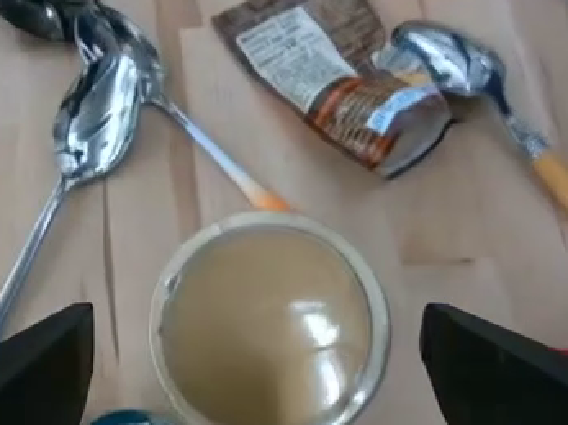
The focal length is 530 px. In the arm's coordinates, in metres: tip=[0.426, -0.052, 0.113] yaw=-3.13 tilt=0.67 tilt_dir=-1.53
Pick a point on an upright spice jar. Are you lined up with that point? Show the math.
Upright spice jar: pixel (269, 322)
Spot straight below the gripper: (256, 335)
Error right in the picture ≈ 0.003 m
Error up in the picture ≈ 0.003 m
Picture right, in the arm's axes = (cos(yaw), sin(yaw)) = (cos(-3.13), sin(-3.13)) = (-1.000, -0.012)
Picture up, in the arm's axes = (-sin(yaw), cos(yaw)) = (0.012, -1.000)
Move = error right × picture right + error up × picture up = 0.003 × (-1.000, -0.012) + 0.003 × (0.012, -1.000) = (-0.003, -0.003) m
Target = tip + move = (0.426, -0.052) + (-0.003, -0.003) = (0.423, -0.055) m
Length of the move = √((-0.003)² + (-0.003)²) = 0.004 m
Lined up (within 0.02 m)? 0.004 < 0.02, so yes
